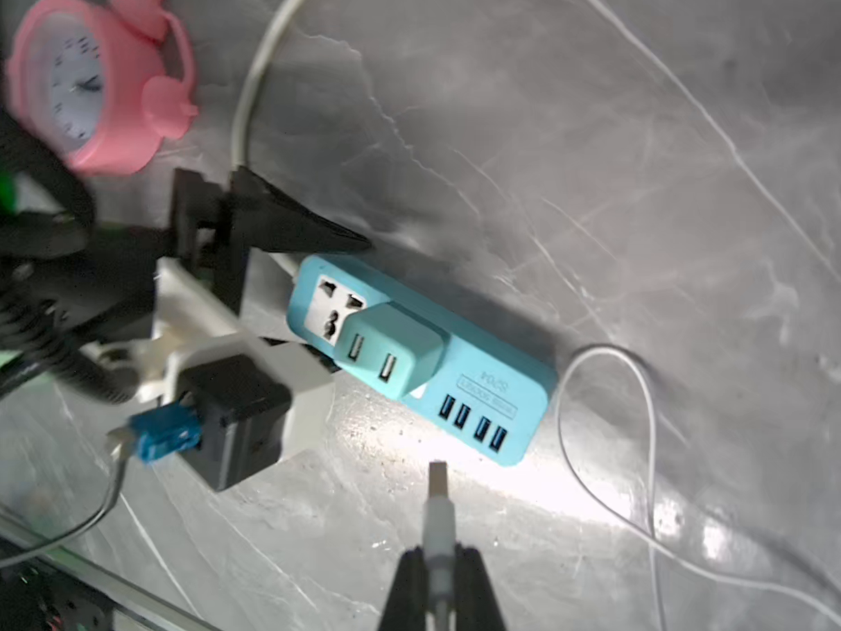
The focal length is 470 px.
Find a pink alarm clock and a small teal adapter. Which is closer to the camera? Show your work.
Pink alarm clock: pixel (95, 97), depth ≈ 31.9 cm
Small teal adapter: pixel (390, 336), depth ≈ 21.6 cm
Compare the depths: 21.6 < 31.9
Closer to the camera: small teal adapter
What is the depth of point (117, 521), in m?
0.420
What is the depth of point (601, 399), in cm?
25.4
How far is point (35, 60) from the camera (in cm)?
32.6
